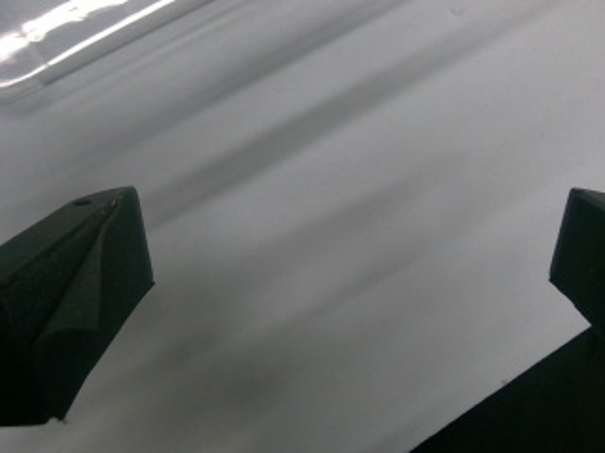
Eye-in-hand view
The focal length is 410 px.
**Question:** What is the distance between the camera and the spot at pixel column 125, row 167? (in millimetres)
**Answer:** 109 millimetres

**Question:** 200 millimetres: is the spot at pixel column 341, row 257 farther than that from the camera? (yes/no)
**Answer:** no

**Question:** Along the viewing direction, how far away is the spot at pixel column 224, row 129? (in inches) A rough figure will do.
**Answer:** 4 inches

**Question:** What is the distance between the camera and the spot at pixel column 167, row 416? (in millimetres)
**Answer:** 118 millimetres

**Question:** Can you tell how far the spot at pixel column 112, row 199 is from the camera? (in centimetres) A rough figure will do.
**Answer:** 8 centimetres

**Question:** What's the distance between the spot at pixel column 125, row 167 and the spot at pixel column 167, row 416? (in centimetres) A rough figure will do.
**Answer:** 7 centimetres

